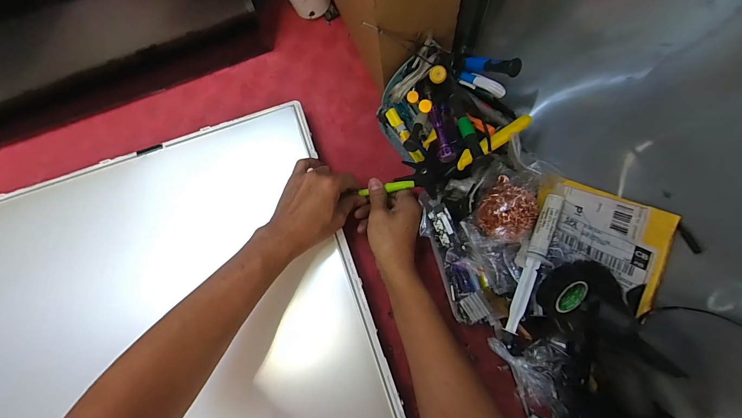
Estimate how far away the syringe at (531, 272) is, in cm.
33.7
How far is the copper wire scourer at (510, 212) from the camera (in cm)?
35.7
